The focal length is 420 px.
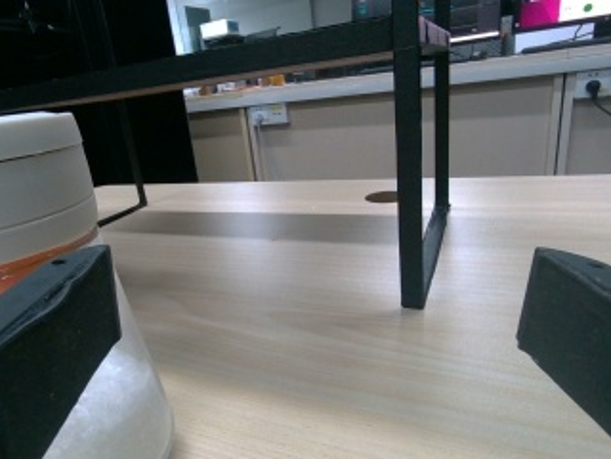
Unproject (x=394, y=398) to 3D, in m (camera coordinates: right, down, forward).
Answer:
(0.050, 0.095, 0.237)

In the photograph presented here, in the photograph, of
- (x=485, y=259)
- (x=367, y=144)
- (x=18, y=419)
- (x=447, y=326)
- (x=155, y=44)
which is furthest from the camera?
(x=367, y=144)

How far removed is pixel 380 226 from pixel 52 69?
60.32 inches

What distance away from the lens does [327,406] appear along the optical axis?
0.24m

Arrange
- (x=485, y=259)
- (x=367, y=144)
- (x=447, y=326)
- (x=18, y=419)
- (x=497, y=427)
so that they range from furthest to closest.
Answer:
(x=367, y=144) > (x=485, y=259) > (x=447, y=326) > (x=497, y=427) > (x=18, y=419)

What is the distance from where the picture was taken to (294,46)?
253mm

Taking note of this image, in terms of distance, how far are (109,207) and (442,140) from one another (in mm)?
570

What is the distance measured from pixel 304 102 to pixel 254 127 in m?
0.25

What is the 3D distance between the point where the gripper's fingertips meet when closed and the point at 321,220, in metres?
0.44

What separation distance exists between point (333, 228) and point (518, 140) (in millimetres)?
1346

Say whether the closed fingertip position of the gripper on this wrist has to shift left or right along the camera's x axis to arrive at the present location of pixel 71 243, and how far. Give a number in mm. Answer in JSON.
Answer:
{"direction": "left", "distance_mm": 86}

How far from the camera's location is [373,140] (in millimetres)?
1760

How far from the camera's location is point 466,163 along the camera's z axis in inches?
65.73

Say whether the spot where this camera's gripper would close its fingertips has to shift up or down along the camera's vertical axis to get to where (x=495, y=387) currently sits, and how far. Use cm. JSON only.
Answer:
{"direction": "down", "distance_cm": 8.2}

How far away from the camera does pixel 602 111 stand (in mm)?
1485

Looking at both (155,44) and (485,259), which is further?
(155,44)

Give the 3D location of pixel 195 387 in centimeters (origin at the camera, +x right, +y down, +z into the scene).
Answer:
(-7.0, 10.0, 25.9)

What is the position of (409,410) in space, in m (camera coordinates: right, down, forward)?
(0.056, 0.098, 0.228)

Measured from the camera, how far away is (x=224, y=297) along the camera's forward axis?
0.37 meters

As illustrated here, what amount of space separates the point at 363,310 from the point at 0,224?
256mm

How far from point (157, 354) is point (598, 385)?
0.28m

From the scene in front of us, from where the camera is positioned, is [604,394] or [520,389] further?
[520,389]

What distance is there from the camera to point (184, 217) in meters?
0.63

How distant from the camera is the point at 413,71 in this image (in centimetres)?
26.6

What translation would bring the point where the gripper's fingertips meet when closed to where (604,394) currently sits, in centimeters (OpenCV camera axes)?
(5.1, 2.2, -3.7)

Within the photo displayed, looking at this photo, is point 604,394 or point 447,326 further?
point 447,326

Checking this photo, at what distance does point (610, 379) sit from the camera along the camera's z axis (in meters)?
0.07
